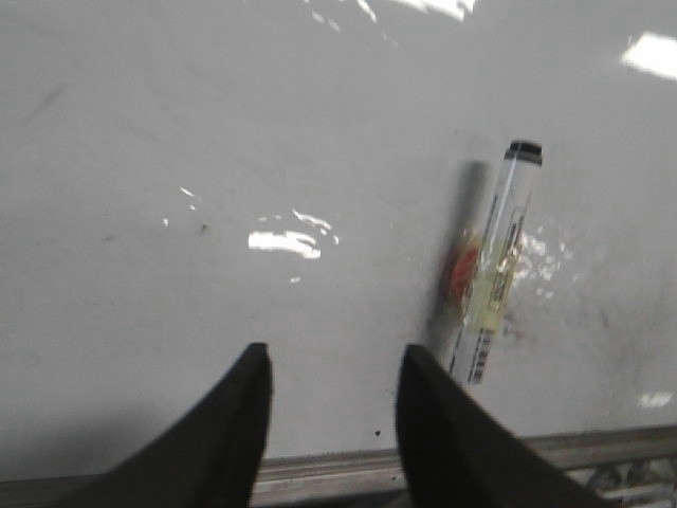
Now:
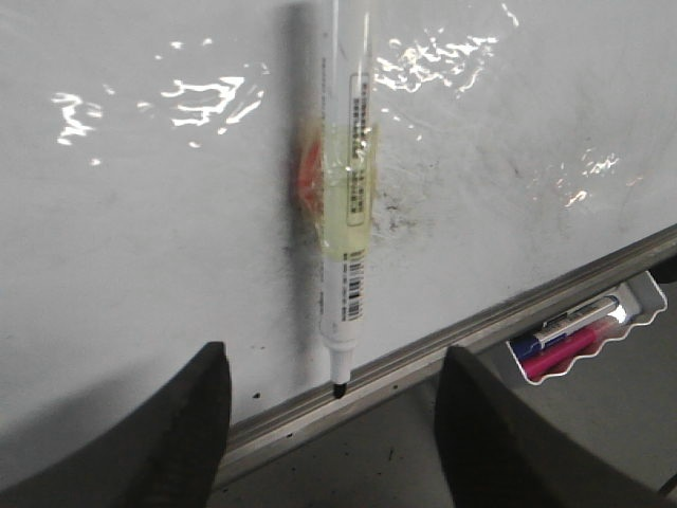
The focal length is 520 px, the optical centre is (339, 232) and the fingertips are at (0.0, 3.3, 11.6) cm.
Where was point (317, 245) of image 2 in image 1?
[457, 321]
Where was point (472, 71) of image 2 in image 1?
[582, 236]
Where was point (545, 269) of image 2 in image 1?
[619, 415]
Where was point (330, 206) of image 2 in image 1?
[478, 292]
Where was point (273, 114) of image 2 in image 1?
[445, 225]
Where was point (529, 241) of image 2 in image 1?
[609, 385]
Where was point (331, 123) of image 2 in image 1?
[492, 236]
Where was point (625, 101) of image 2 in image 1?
out of view
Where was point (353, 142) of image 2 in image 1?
[506, 251]
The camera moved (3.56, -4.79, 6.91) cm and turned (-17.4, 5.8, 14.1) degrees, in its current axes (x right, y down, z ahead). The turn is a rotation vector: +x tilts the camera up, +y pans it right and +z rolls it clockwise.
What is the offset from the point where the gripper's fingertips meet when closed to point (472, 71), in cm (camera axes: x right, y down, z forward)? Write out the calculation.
Match in image 1: (582, 236)
Lens distortion: small
Without the rotation = (582, 236) rotated by (17.4, -5.8, -14.1) degrees = (507, 22)
Parallax in y = 22 - 71 = -49 px
Pixels from centre = 22 - 232 = -210 px
Depth = (focal length · move down - pixels from centre · move ahead) / parallax = (520 · (-4.79) - (-210) · 6.91) / (-49) = (-2490.8 - (-1451.1)) / (-49) = -1039.7 / (-49) = 21.2 cm
Right of the camera = (x - centre x) · depth / focal length = (472 - 339) · 21.2 / 520 = 5.4 cm
Down from the camera = (y - centre y) · depth / focal length = (71 - 232) · 21.2 / 520 = -6.6 cm
From the fingertips = (right, down, depth) - fingertips = (5.4, -6.6, 21.2) - (0.0, 3.3, 11.6) = (5.4, -9.9, 9.6) cm
Is that point where the fingertips would close? no
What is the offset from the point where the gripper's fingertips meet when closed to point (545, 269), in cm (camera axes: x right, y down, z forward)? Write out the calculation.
Match in image 1: (619, 415)
Lens distortion: small
Without the rotation = (619, 415) rotated by (17.4, -5.8, -14.1) degrees = (560, 187)
Parallax in y = 187 - 269 = -82 px
Pixels from centre = 187 - 232 = -45 px
Depth = (focal length · move down - pixels from centre · move ahead) / parallax = (520 · (-4.79) - (-45) · 6.91) / (-82) = (-2490.8 - (-310.95)) / (-82) = -2179.85 / (-82) = 26.6 cm
Right of the camera = (x - centre x) · depth / focal length = (545 - 339) · 26.6 / 520 = 10.5 cm
Down from the camera = (y - centre y) · depth / focal length = (269 - 232) · 26.6 / 520 = 1.9 cm
From the fingertips = (right, down, depth) - fingertips = (10.5, 1.9, 26.6) - (0.0, 3.3, 11.6) = (10.5, -1.4, 15.0) cm
Is that point where the fingertips would close? no
